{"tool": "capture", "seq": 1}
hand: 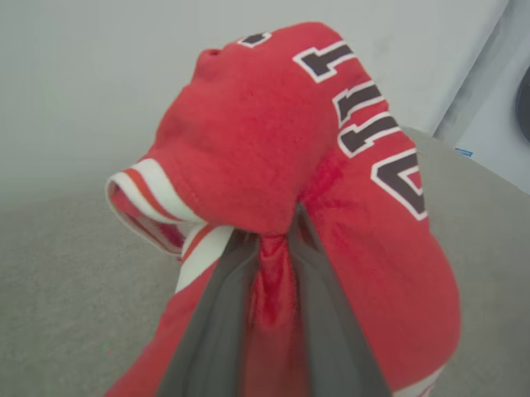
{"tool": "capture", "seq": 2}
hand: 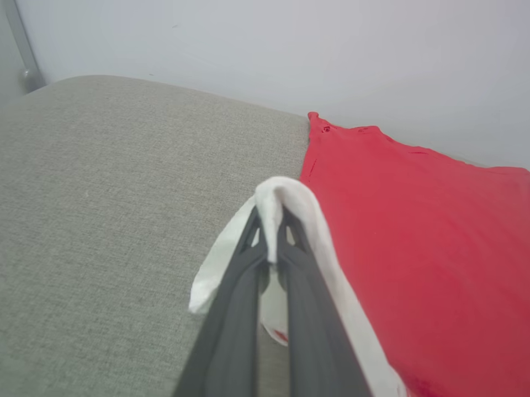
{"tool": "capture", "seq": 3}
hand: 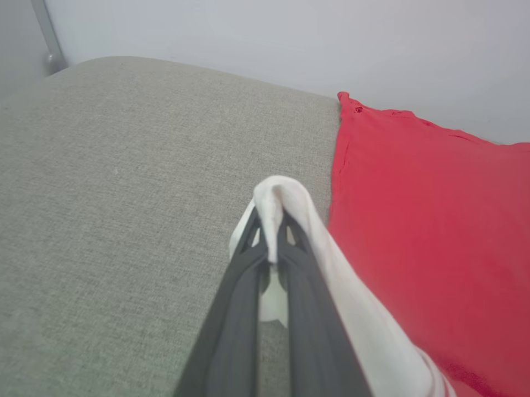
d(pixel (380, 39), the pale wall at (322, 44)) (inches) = 4
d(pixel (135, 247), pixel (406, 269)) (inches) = 7
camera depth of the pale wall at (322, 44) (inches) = 19
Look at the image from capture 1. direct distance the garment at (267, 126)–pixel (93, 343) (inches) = 8
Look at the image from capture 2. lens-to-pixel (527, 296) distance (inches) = 8
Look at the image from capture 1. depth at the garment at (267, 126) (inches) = 3
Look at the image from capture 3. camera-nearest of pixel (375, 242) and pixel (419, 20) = pixel (375, 242)
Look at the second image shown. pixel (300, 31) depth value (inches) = 19
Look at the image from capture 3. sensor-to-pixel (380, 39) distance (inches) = 18
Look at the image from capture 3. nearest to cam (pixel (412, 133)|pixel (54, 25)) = pixel (412, 133)
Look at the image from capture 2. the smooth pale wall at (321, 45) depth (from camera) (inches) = 19
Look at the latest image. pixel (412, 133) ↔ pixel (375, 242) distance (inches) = 8
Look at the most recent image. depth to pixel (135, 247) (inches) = 7
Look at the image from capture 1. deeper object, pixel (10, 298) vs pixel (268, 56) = pixel (10, 298)
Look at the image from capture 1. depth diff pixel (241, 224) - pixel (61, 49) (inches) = -10
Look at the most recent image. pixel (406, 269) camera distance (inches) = 7
